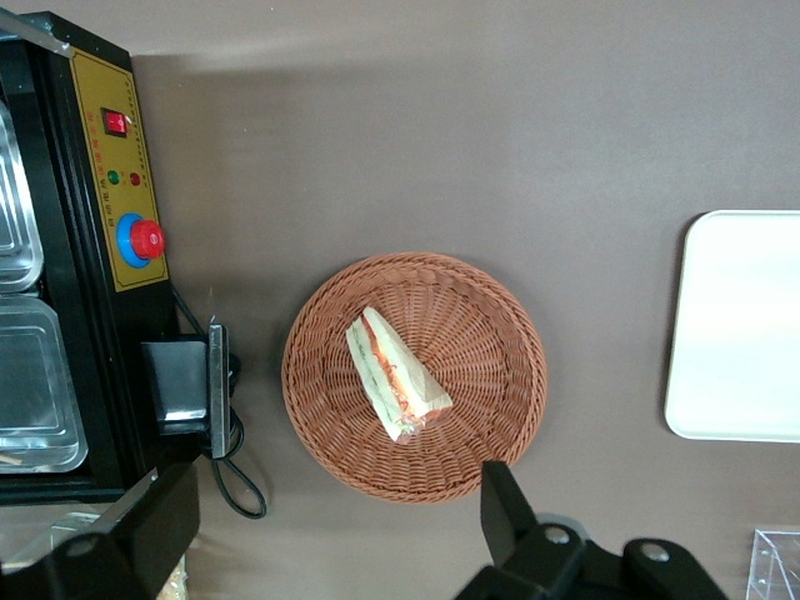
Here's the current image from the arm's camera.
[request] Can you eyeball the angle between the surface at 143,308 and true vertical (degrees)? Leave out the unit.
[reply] 1
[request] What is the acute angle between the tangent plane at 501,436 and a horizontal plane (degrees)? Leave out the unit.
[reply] 56
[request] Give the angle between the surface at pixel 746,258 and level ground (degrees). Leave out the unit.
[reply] 1
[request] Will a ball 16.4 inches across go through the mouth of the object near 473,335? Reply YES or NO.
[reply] NO
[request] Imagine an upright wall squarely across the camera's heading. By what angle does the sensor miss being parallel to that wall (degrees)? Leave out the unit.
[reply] 78
